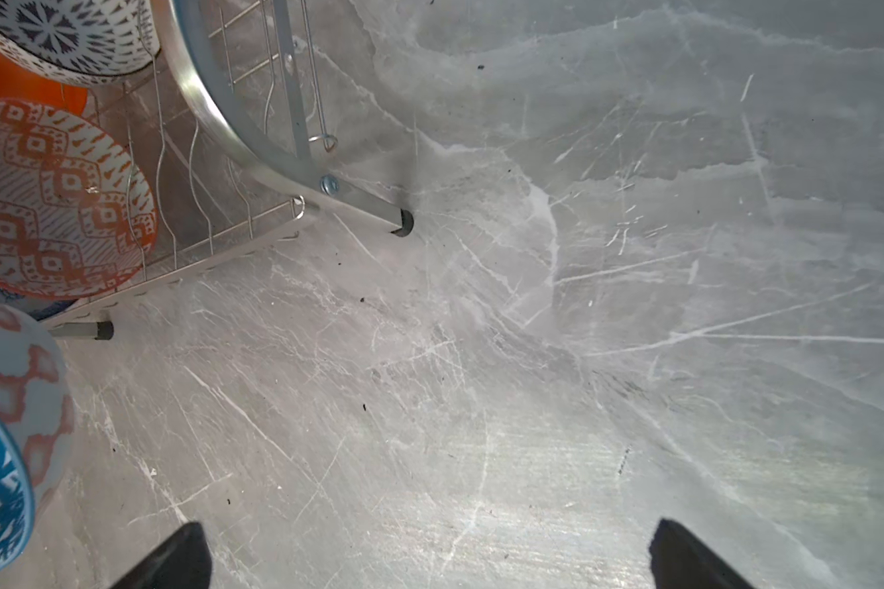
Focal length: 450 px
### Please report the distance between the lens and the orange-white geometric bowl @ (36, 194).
30.2 centimeters

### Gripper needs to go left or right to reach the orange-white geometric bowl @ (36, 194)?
Left

